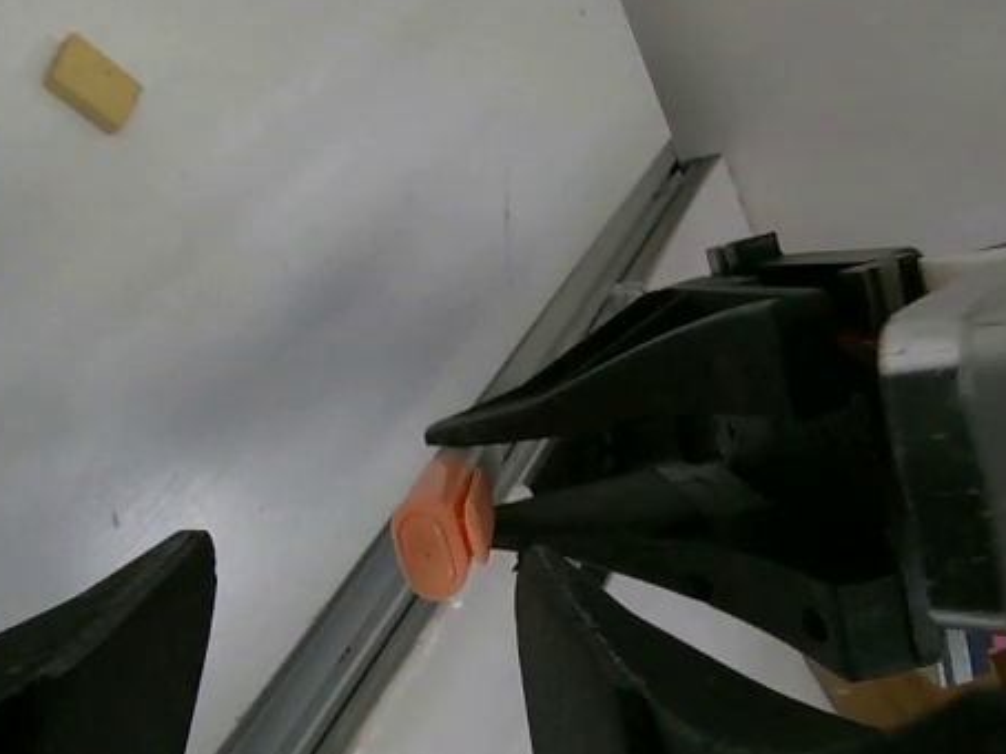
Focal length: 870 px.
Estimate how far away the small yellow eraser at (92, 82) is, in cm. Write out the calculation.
True size ≈ 2.4 cm
Opposite edges: (74, 108), (109, 60)
Size in pixels = √((109 - 74)² + (108 - 60)²) = 59 px
Distance from the camera = focal length · true size / size in pixels = 870 · 2.4 / 59 = 35.4 cm
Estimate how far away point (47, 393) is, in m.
0.33
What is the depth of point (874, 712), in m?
0.81
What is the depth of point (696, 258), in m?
0.70
